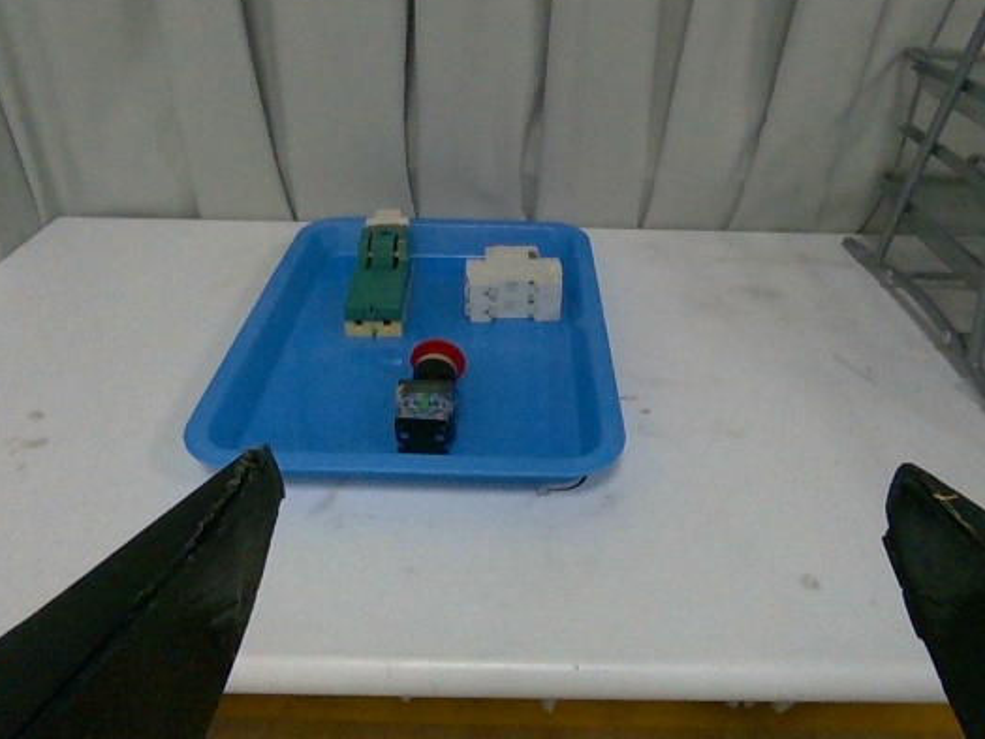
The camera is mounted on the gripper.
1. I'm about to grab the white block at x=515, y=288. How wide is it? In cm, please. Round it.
Roughly 8 cm
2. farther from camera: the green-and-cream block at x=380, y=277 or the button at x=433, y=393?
The green-and-cream block
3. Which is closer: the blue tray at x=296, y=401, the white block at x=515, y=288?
The blue tray
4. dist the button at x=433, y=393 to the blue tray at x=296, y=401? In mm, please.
Roughly 109 mm
